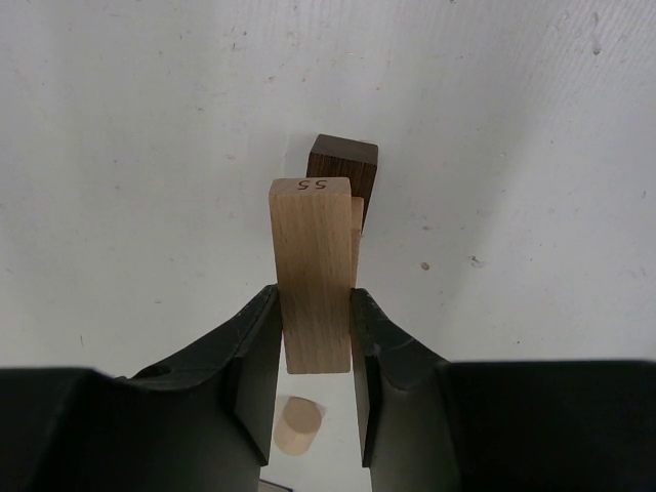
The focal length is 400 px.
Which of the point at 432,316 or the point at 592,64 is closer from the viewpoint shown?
the point at 592,64

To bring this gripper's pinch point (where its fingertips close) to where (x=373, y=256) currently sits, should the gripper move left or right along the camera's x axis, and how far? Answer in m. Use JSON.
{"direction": "right", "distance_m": 0.030}

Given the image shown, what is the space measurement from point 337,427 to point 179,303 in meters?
0.157

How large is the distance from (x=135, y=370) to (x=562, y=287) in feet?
0.981

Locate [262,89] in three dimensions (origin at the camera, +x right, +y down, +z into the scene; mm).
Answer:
(-31, -75, 184)

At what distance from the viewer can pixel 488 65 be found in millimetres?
169

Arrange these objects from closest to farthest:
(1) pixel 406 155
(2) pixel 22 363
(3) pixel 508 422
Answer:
(3) pixel 508 422
(1) pixel 406 155
(2) pixel 22 363

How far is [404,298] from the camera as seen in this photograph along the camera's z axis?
0.240 meters

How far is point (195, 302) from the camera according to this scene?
260 mm

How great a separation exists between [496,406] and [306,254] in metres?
0.098

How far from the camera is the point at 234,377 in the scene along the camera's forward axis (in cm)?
7.4

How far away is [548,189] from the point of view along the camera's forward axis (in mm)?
194

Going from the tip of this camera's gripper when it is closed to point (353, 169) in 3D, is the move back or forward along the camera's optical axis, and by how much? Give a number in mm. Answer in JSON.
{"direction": "forward", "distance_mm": 21}

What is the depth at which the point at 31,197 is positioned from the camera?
0.753 feet

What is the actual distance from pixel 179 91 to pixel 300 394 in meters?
0.217

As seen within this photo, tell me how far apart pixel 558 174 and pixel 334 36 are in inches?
4.80

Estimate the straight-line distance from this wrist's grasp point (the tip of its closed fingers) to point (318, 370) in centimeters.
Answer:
2.8

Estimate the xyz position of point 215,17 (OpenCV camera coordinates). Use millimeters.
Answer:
(-49, -100, 171)

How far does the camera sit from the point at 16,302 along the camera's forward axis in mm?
279

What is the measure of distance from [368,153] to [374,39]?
0.154 feet

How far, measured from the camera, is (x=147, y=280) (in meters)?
0.254

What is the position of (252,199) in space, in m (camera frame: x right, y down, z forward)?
(-0.042, -0.028, 0.215)

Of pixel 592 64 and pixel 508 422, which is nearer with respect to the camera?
pixel 508 422

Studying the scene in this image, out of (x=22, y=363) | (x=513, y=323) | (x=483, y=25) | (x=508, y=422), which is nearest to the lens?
(x=508, y=422)

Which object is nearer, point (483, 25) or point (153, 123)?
point (483, 25)

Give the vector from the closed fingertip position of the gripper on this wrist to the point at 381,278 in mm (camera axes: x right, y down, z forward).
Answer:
(35, -1, 84)

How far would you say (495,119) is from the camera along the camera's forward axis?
0.180 metres
